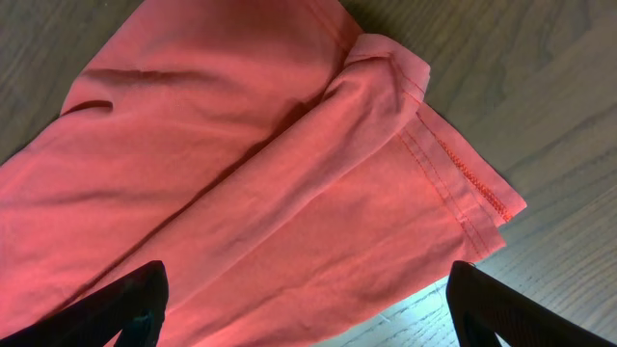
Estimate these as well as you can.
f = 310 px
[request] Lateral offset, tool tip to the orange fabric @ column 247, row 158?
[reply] Maybe 44 millimetres to the left.
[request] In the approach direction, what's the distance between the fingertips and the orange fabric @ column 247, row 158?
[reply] 145 millimetres.
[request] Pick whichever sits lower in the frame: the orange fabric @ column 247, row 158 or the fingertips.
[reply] The fingertips are lower in the frame.
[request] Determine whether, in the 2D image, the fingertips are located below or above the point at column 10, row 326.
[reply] The fingertips appear above the point at column 10, row 326 in the 2D image.
